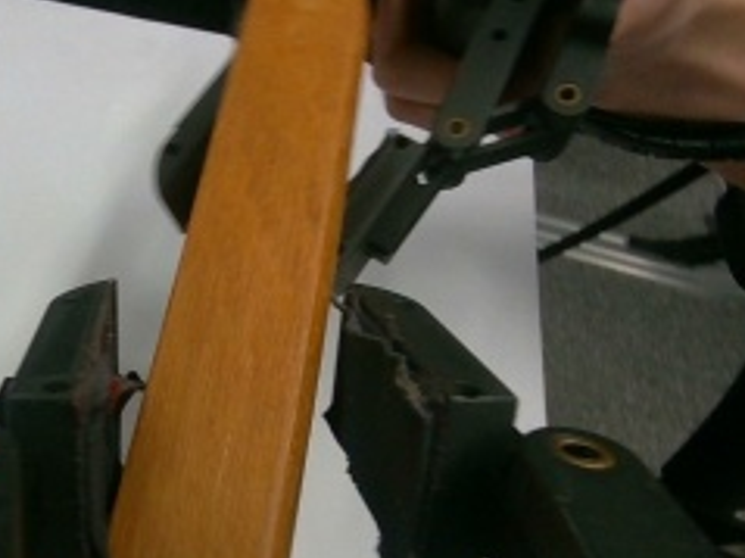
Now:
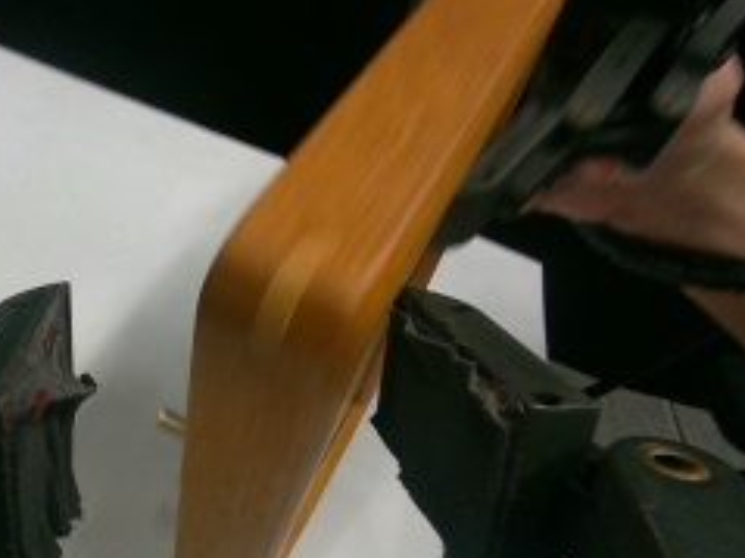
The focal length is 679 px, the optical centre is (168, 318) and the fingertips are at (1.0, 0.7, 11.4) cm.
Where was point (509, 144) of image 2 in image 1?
[366, 204]
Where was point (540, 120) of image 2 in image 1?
[403, 152]
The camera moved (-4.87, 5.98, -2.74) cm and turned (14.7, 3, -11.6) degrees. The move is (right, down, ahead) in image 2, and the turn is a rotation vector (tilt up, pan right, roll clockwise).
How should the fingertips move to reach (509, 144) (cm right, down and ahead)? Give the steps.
Match in image 1: (366, 204)
Lens distortion: small
Without the rotation = (366, 204) rotated by (-14.7, -3, 11.6) degrees = (329, 417)
Disparity in y = 417 - 144 = 273 px
Pixels from centre = 417 - 318 = 99 px
Depth = (focal length × move down - pixels from centre × move ahead) / disparity = (679 × 5.98 - 99 × (-2.74)) / 273 = (4060.42 - (-271.26)) / 273 = 4331.68 / 273 = 15.9 cm
Right of the camera = (x - centre x) × depth / focal length = (509 - 168) × 15.9 / 679 = 8.0 cm
Down from the camera = (y - centre y) × depth / focal length = (144 - 318) × 15.9 / 679 = -4.1 cm
Offset = (right, down, depth) - fingertips = (8.0, -4.1, 15.9) - (1.0, 0.7, 11.4) = (7.0, -4.8, 4.5) cm
If I closed now, would that point be between the fingertips? no
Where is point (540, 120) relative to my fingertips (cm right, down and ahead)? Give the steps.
Match in image 1: (403, 152)
Lens distortion: small
Without the rotation = (403, 152) rotated by (-14.7, -3, 11.6) degrees = (370, 374)
Disparity in y = 374 - 120 = 254 px
Pixels from centre = 374 - 318 = 56 px
Depth = (focal length × move down - pixels from centre × move ahead) / disparity = (679 × 5.98 - 56 × (-2.74)) / 254 = (4060.42 - (-153.44)) / 254 = 4213.86 / 254 = 16.6 cm
Right of the camera = (x - centre x) × depth / focal length = (540 - 168) × 16.6 / 679 = 9.1 cm
Down from the camera = (y - centre y) × depth / focal length = (120 - 318) × 16.6 / 679 = -4.8 cm
Offset = (right, down, depth) - fingertips = (9.1, -4.8, 16.6) - (1.0, 0.7, 11.4) = (8.1, -5.5, 5.2) cm
If I closed now, would that point be between the fingertips? no
